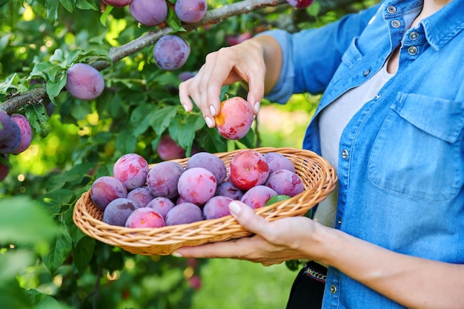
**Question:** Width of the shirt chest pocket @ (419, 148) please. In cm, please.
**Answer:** 12

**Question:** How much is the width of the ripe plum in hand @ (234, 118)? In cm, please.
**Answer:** 5

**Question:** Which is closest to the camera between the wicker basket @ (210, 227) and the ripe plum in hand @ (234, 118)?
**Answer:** wicker basket

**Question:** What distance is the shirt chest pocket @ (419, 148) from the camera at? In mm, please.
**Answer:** 826

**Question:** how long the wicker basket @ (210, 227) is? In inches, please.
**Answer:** 11

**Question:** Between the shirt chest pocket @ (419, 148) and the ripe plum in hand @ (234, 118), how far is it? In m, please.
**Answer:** 0.24

